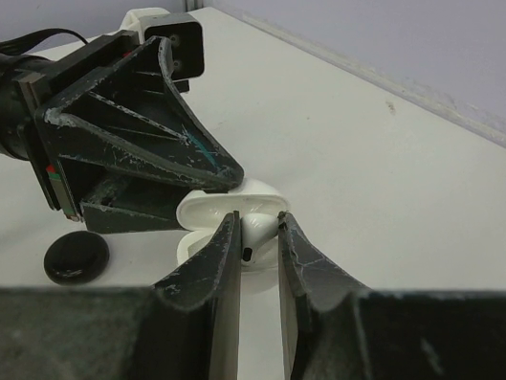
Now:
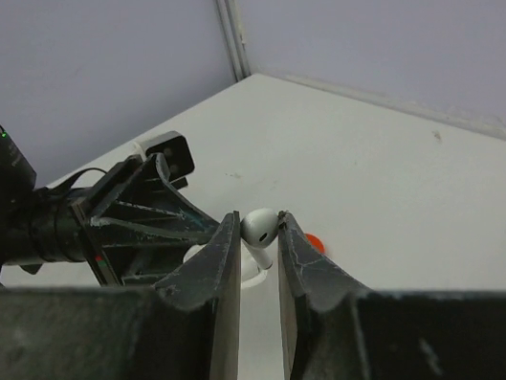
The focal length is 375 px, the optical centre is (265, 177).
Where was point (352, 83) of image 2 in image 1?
[313, 37]
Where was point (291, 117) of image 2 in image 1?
[244, 59]
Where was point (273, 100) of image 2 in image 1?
[225, 38]
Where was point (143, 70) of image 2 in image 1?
out of view
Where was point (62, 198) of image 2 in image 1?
moved
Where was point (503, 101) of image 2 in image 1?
[460, 83]
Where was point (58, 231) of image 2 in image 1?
moved
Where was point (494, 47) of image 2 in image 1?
[466, 24]
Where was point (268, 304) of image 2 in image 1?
hidden
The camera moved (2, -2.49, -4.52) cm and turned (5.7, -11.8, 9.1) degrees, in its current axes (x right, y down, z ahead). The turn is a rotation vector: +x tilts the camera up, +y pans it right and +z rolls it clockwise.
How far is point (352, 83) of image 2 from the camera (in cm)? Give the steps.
In image 1: (313, 37)
Lens distortion: small
With the camera's turn undone = (313, 37) rotated by (-5.7, 11.8, -9.1) degrees = (371, 61)
Parallax in y = 61 − 83 = -22 px
Pixels from centre = 61 − 177 = -116 px
Depth = (focal length × move down − pixels from centre × move ahead) ÷ parallax = (375 × (-2.49) − (-116) × (-4.52)) ÷ (-22) = (-933.75 − 524.32) ÷ (-22) = -1458.07 ÷ (-22) = 66.3 cm
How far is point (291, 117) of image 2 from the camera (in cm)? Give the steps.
In image 1: (244, 59)
Lens distortion: small
With the camera's turn undone = (244, 59) rotated by (-5.7, 11.8, -9.1) degrees = (306, 97)
Parallax in y = 97 − 117 = -20 px
Pixels from centre = 97 − 177 = -80 px
Depth = (focal length × move down − pixels from centre × move ahead) ÷ parallax = (375 × (-2.49) − (-80) × (-4.52)) ÷ (-20) = (-933.75 − 361.6) ÷ (-20) = -1295.35 ÷ (-20) = 64.8 cm
